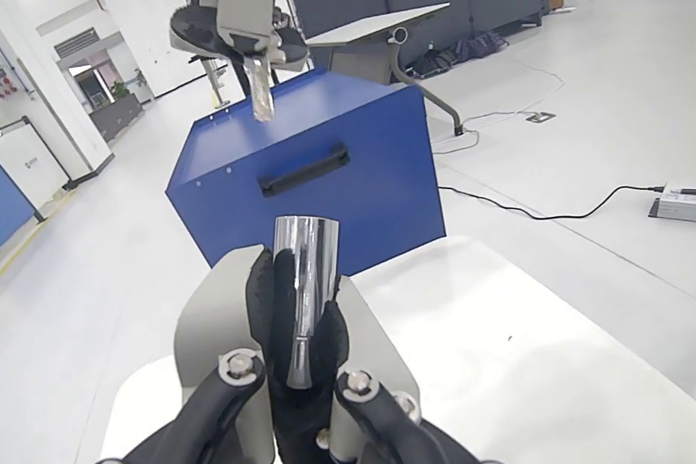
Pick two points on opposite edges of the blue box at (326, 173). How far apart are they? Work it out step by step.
True span: about 41.5 cm
Opposite edges: (170, 200), (431, 156)
Span in pixels = sqrt((431 - 170)^2 + (200 - 156)^2) = 265 px
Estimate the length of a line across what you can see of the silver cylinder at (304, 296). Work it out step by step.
True span: about 5.0 cm
Opposite edges: (301, 388), (307, 216)
Span in pixels = sqrt((307 - 301)^2 + (388 - 216)^2) = 172 px
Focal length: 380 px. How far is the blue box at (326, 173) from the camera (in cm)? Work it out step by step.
Depth = focal length * true span / span in pixels = 380 * 41.5 / 265 = 59.5 cm
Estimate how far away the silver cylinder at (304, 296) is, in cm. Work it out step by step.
Depth = focal length * true span / span in pixels = 380 * 5.0 / 172 = 11.0 cm
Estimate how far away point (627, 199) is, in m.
1.449
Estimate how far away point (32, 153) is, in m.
4.939
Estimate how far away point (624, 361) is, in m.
0.345
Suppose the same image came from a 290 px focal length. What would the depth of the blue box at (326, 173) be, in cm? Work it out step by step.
Depth = focal length * true span / span in pixels = 290 * 41.5 / 265 = 45.4 cm
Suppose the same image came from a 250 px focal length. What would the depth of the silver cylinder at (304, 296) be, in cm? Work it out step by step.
Depth = focal length * true span / span in pixels = 250 * 5.0 / 172 = 7.3 cm
